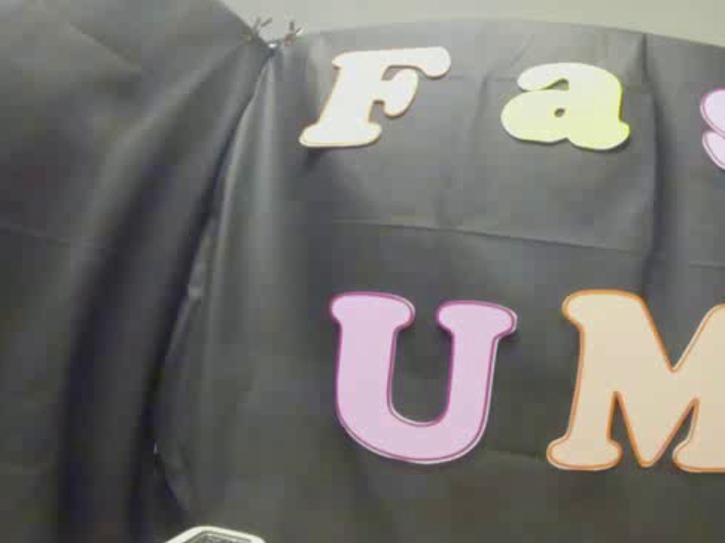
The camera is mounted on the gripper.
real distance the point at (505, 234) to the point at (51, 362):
0.779 m
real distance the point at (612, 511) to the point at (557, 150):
0.688 m
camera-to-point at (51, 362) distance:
0.671 m
